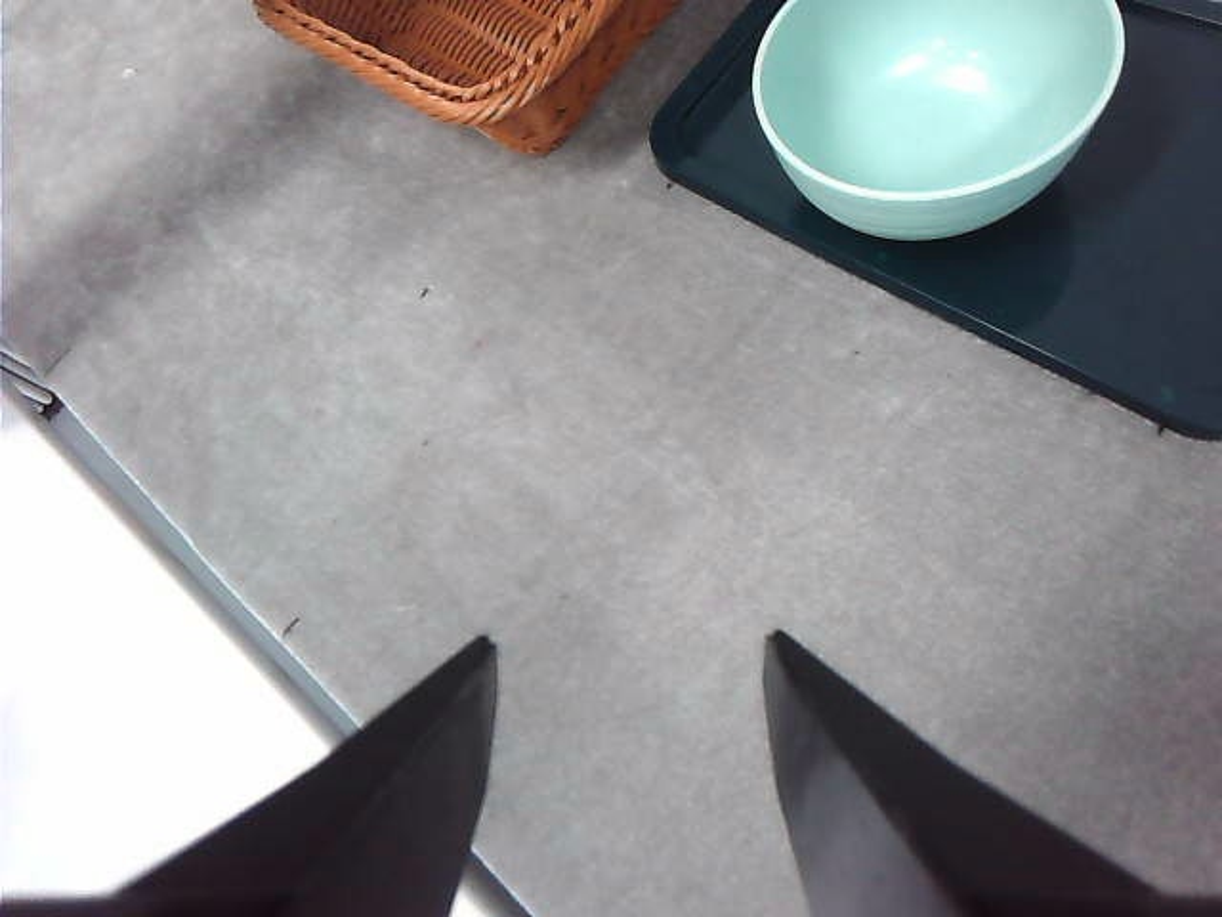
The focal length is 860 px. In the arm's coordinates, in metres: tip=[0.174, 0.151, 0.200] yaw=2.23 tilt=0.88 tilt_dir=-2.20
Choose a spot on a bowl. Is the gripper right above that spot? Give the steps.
Bowl: at (936, 106)
Where the gripper would land: (803, 788)
Error right in the picture ~ 0.077 m
Error up in the picture ~ 0.255 m
Picture right, in the arm's axes = (cos(yaw), sin(yaw)) = (cos(2.23), sin(2.23)) = (-0.612, 0.790)
Picture up, in the arm's axes = (-sin(yaw), cos(yaw)) = (-0.790, -0.612)
Move = error right * picture right + error up * picture up = 0.077 * (-0.612, 0.790) + 0.255 * (-0.790, -0.612) = (-0.249, -0.095) m
Goal = tip + move = (0.174, 0.151) + (-0.249, -0.095) = (-0.075, 0.056) m
Length of the move = sqrt((-0.249)**2 + (-0.095)**2) = 0.267 m
Lined up (within 0.02 m)? 0.267 >= 0.02, so no
